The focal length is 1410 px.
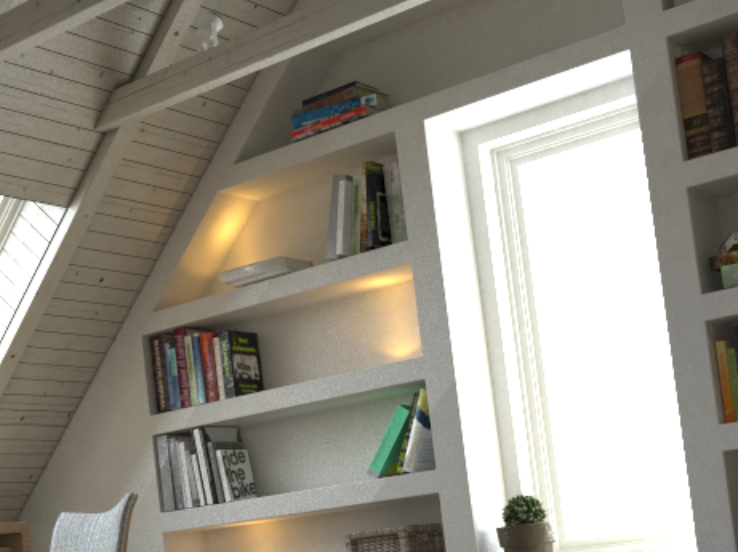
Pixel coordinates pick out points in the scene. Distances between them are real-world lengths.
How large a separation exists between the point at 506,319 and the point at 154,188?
1149 millimetres

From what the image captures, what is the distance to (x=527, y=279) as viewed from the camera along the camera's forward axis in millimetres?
4203

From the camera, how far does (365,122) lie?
4.20 m

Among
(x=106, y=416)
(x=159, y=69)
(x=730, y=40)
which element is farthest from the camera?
(x=106, y=416)

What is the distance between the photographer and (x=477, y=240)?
4183 millimetres

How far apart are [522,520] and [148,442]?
4.38ft

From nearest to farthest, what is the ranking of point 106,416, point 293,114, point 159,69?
point 159,69
point 293,114
point 106,416

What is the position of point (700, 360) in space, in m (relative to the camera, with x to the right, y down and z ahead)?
(0.80, 0.22, 3.58)

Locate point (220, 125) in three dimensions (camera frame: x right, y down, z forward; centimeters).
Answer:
(-46, -46, 444)

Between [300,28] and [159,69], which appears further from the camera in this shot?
[159,69]

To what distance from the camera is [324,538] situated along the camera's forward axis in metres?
4.36

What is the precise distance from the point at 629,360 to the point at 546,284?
1.13 feet

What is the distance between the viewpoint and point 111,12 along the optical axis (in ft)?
12.7

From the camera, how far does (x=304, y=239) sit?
452 centimetres

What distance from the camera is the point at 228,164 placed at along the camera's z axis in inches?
176

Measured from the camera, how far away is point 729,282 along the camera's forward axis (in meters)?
3.57

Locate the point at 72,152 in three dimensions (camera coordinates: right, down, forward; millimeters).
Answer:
(-846, -353, 4049)

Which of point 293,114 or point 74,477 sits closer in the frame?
point 293,114

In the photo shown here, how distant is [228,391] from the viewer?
14.5ft

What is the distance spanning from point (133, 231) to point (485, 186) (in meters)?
1.09

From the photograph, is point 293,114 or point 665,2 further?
point 293,114

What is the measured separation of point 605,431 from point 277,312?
43.5 inches

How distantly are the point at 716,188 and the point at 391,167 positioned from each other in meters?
0.92
